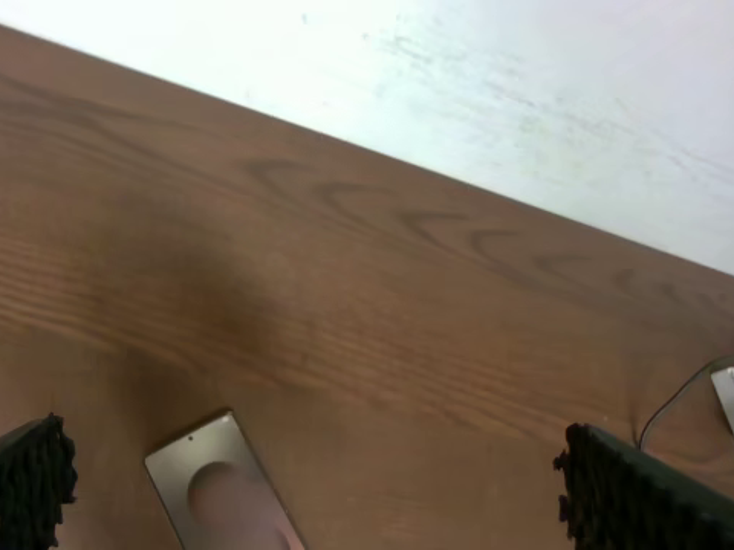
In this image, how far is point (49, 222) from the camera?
0.430 m

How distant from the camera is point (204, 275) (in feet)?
1.527

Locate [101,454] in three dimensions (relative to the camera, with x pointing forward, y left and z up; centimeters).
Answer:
(35.3, 19.8, -13.4)

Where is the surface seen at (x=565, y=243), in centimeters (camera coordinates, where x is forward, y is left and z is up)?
(72.5, -27.8, 4.4)

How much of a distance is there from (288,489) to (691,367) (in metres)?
0.576

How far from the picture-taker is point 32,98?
1.616ft

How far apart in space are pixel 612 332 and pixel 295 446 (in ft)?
1.488

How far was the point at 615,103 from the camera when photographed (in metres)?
0.607

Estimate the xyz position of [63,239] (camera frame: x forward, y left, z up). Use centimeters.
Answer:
(42.7, 27.5, 3.3)

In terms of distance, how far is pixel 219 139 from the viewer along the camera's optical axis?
567mm

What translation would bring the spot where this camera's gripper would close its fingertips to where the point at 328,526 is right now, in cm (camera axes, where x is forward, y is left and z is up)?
(29.8, 2.3, -16.7)

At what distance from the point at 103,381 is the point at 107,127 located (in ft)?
0.936

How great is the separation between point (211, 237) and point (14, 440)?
0.432 metres

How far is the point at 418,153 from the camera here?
26.48 inches

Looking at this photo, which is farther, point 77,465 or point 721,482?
point 721,482

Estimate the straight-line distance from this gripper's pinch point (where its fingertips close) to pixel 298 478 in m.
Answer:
0.339

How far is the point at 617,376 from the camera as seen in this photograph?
0.622 m

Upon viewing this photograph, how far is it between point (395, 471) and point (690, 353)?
1.621 ft

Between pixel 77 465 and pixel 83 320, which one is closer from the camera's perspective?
pixel 77 465

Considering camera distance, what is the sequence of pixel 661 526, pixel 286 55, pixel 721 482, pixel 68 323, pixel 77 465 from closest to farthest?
pixel 661 526 < pixel 77 465 < pixel 68 323 < pixel 286 55 < pixel 721 482

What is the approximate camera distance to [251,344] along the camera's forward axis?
0.449 meters

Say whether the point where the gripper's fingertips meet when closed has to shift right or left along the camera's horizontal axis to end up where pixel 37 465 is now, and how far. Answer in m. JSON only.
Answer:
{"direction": "left", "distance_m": 0.048}

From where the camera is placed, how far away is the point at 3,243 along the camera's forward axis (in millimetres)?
403

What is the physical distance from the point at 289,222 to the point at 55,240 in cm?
23.0

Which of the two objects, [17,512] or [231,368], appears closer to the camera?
[17,512]

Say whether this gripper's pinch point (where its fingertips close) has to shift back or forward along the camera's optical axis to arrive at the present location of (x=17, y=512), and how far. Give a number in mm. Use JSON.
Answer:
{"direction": "back", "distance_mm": 20}

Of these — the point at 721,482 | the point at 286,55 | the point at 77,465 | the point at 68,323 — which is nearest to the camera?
the point at 77,465
